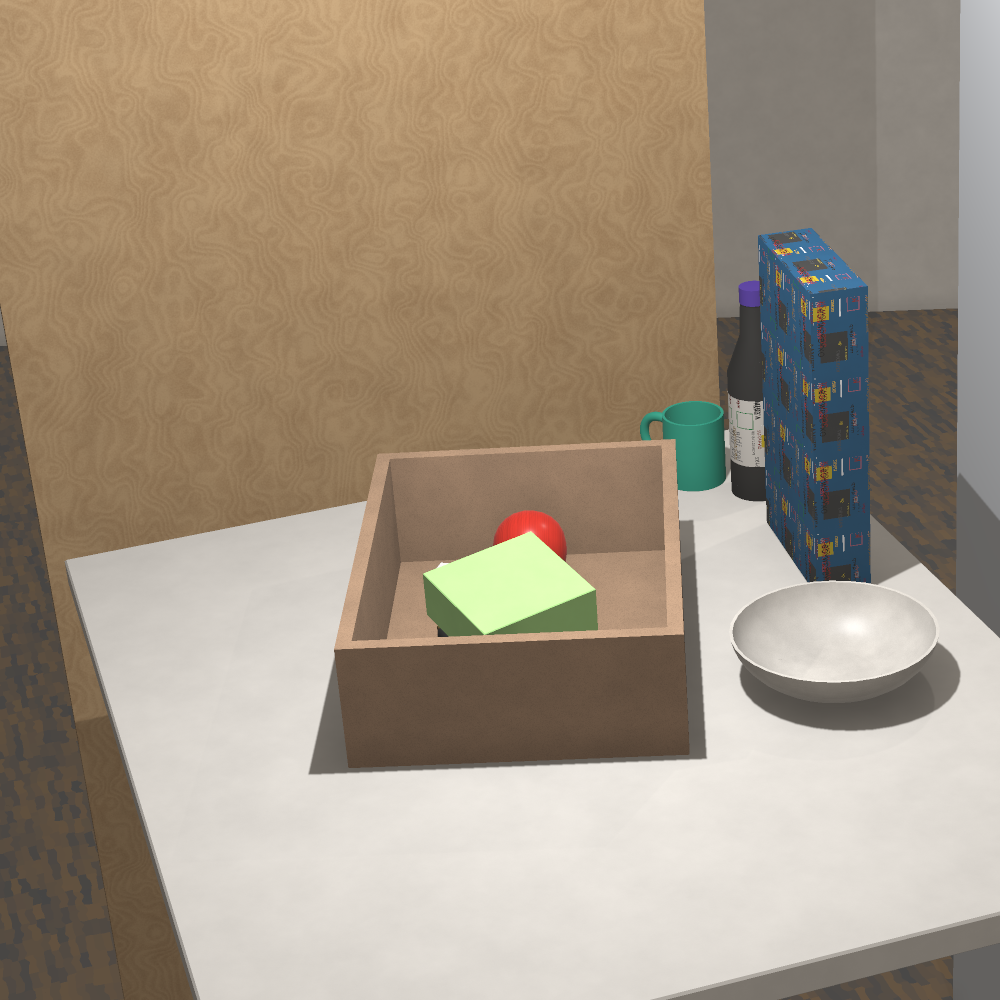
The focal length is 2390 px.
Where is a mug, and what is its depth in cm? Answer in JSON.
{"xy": [693, 442], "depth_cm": 252.8}
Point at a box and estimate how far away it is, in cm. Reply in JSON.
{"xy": [815, 405], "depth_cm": 223.4}
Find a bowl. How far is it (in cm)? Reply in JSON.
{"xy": [834, 640], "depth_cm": 222.8}
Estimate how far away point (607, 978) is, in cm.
180.7
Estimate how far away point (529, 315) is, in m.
2.782
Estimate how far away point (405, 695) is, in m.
2.069
